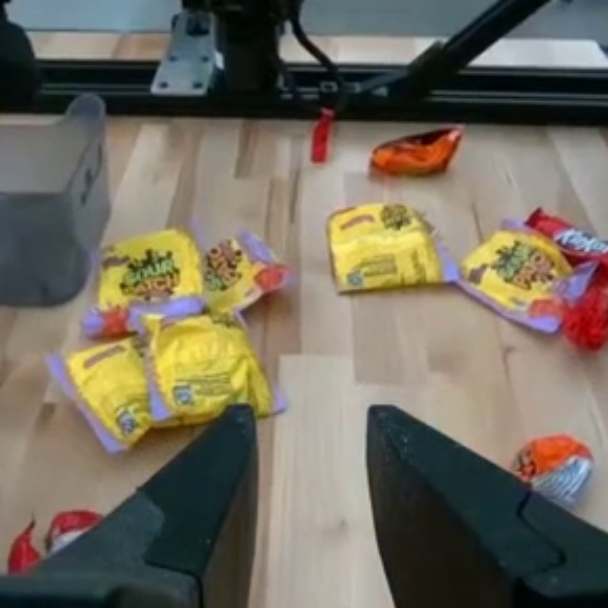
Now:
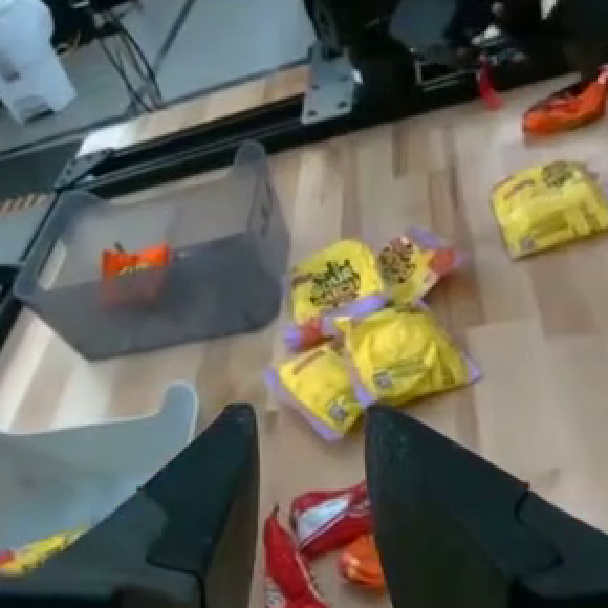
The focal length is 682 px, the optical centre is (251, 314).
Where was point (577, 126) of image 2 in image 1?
[420, 175]
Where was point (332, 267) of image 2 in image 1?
[152, 255]
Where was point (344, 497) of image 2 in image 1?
hidden
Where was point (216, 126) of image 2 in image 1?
[54, 67]
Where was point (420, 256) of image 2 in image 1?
[248, 267]
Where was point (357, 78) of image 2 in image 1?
[218, 63]
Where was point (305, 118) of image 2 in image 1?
[154, 87]
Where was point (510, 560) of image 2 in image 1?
on the gripper
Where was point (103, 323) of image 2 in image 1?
out of view
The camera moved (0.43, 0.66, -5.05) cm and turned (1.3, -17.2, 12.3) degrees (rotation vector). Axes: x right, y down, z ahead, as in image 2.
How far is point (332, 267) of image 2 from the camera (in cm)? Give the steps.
Same point in image 1: (152, 255)
Lens distortion: small
Corrected for the turn = (152, 255) rotated by (-1.3, 17.2, -12.3) degrees = (348, 271)
Disparity in x = 348 - 332 = 16 px
Pixels from centre = 348 - 251 = 97 px
Depth = (focal length * move right - pixels from centre * move ahead) / disparity = (682 * 0.43 - 97 * (-5.05)) / 16 = (293.26 - (-489.85)) / 16 = 783.11 / 16 = 48.9 cm
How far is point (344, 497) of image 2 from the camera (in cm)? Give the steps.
Same point in image 1: hidden, so can't triangulate
Depth ~ 35.4 cm
